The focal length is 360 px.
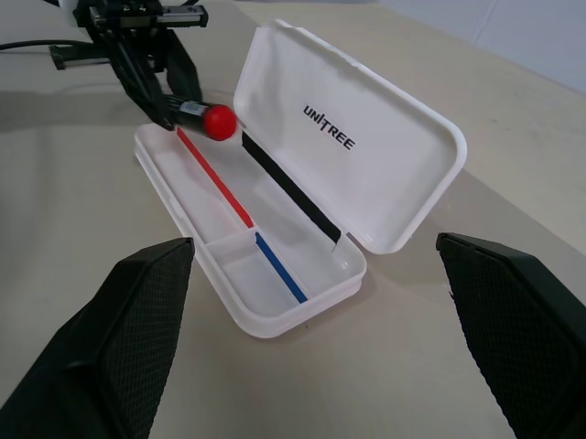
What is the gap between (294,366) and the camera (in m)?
0.189

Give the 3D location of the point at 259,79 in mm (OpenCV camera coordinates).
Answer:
(-23, -116, 295)

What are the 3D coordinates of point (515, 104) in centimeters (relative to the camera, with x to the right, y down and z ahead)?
(31.6, -16.1, 49.6)

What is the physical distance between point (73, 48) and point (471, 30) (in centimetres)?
72.7

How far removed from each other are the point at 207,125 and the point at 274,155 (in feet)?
0.227

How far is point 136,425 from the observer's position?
65 mm

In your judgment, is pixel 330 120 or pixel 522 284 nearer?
pixel 522 284

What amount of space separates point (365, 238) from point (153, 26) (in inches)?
8.51

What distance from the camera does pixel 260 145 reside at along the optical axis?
297mm

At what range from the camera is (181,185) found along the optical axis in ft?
0.894

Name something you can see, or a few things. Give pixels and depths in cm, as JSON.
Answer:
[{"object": "shared open pencil case", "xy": [365, 155], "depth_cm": 24.2}]

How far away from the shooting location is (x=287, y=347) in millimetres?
196

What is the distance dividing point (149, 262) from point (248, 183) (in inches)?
8.41

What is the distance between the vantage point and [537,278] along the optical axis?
6.8 cm

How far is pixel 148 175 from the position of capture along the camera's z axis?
27.0 centimetres

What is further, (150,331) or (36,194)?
(36,194)

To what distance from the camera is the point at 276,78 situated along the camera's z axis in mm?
287

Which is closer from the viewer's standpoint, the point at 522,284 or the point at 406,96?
the point at 522,284
